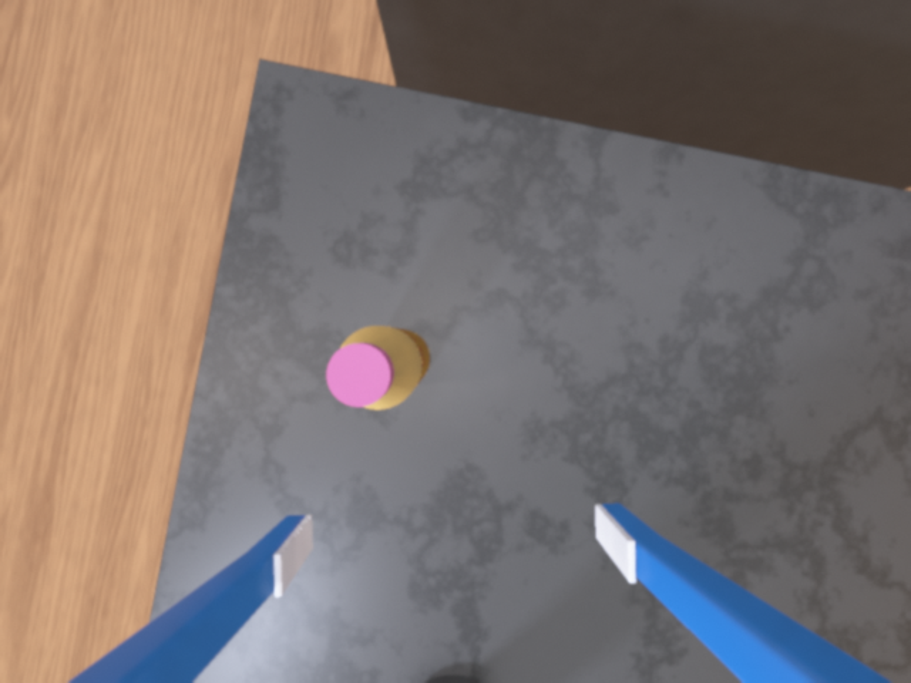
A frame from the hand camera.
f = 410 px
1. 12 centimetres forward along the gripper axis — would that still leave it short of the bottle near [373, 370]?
No.
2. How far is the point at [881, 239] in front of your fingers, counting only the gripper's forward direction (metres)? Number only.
0.210
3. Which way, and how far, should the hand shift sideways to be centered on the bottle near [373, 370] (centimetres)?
left by 3.7
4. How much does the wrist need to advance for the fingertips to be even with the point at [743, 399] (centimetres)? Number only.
21.3
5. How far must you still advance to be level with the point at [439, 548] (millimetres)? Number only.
218
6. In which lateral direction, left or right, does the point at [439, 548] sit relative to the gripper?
left
